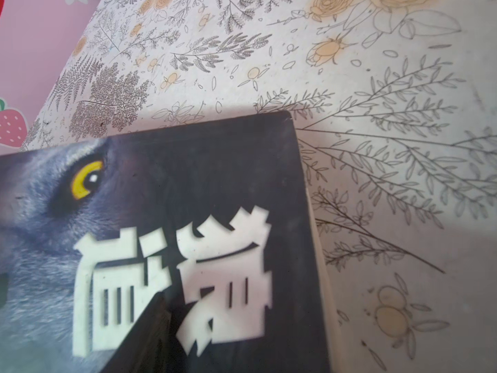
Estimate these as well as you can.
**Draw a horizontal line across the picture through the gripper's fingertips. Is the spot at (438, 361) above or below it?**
Below

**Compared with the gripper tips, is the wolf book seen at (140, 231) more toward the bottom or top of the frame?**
Top

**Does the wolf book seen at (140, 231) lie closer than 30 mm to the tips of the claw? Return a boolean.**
False

